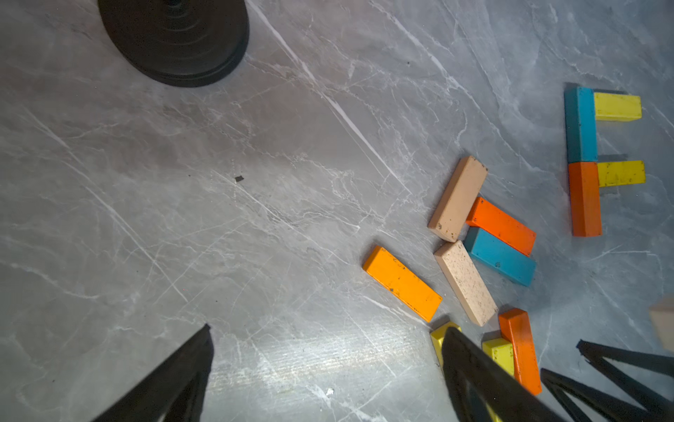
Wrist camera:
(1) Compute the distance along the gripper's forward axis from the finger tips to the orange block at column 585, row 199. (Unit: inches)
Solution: 8.2
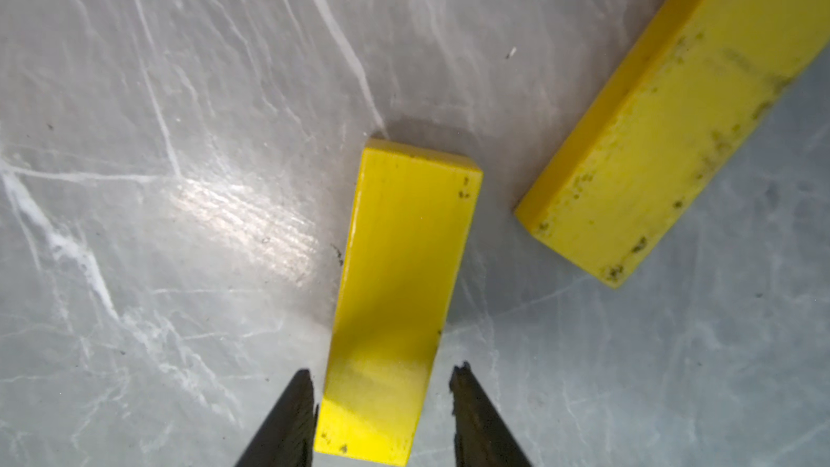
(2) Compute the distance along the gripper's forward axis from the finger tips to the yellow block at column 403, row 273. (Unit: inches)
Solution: 0.4
